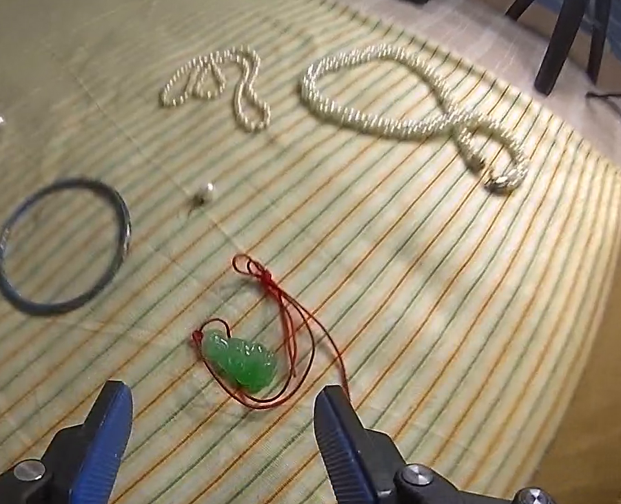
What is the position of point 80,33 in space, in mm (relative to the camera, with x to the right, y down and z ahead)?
(-159, -167, 250)

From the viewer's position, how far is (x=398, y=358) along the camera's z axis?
163 millimetres

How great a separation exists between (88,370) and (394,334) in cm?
12.2

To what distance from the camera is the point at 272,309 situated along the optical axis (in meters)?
0.166

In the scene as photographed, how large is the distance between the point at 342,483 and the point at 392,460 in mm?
12

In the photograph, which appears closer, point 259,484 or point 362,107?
point 259,484

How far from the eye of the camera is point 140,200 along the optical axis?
0.605 ft

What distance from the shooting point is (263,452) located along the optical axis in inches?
5.45

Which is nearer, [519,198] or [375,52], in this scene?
[519,198]

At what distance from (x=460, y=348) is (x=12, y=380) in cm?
18.7

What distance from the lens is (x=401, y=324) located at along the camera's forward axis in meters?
0.171

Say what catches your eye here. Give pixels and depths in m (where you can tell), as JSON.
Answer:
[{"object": "green pendant", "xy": [241, 360], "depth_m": 0.152}, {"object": "striped bedspread", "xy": [389, 283], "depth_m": 0.179}, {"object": "thin pearl strand", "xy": [217, 83]}, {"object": "dark bangle", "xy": [63, 246]}]

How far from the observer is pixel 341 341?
0.163 metres

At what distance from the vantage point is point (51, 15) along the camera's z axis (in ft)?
0.859

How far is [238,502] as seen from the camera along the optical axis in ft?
0.420

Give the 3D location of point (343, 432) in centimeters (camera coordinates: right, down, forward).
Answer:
(0.8, 3.8, 8.6)

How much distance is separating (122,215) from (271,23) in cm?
18.5

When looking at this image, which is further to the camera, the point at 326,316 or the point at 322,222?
the point at 322,222
